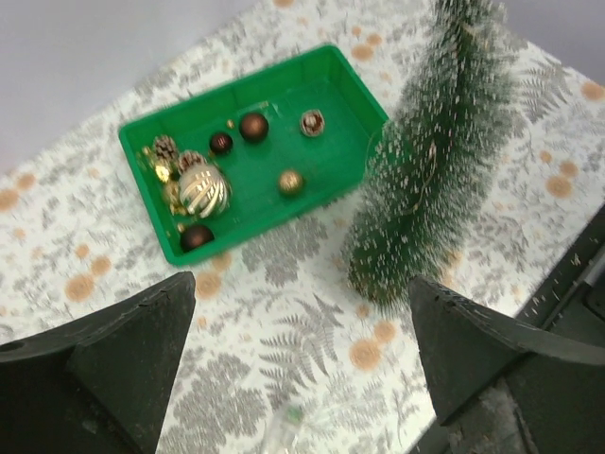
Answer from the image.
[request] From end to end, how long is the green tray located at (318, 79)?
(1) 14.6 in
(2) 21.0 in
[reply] 1
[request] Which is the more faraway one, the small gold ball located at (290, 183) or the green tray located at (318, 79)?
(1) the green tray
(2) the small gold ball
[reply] 1
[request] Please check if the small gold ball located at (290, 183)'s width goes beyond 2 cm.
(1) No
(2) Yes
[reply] 2
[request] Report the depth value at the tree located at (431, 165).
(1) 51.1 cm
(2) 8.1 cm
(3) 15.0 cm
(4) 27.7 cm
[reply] 4
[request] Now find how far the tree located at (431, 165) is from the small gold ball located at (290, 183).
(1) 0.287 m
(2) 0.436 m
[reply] 1
